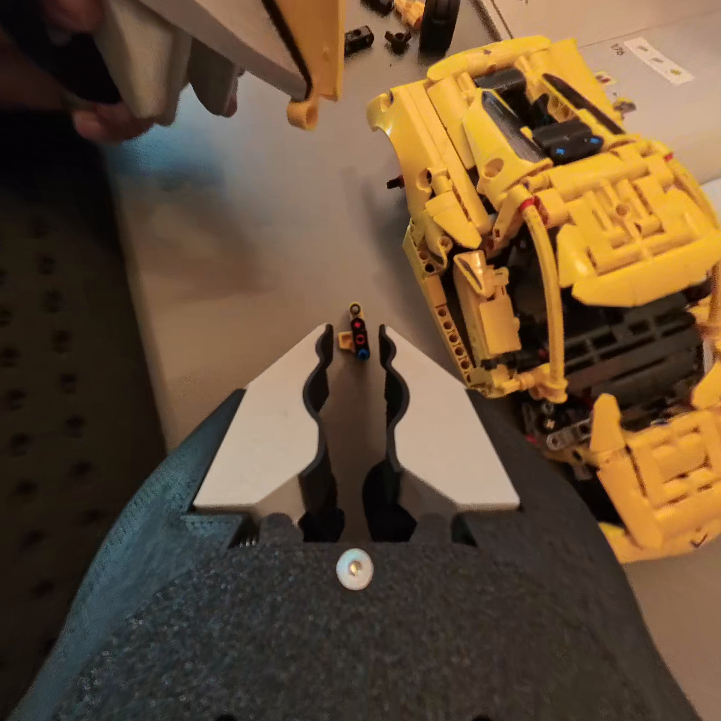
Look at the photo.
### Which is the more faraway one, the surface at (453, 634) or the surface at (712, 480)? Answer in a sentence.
Of the surface at (453, 634) and the surface at (712, 480), the one sitting further away is the surface at (712, 480).

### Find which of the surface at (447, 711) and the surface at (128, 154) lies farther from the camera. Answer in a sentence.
In terms of distance to the camera, between the surface at (447, 711) and the surface at (128, 154) the larger belongs to the surface at (128, 154).

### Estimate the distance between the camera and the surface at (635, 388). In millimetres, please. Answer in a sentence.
The camera sees the surface at (635, 388) at a depth of 131 millimetres.

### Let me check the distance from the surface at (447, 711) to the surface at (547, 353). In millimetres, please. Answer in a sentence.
The surface at (447, 711) and the surface at (547, 353) are 128 millimetres apart.

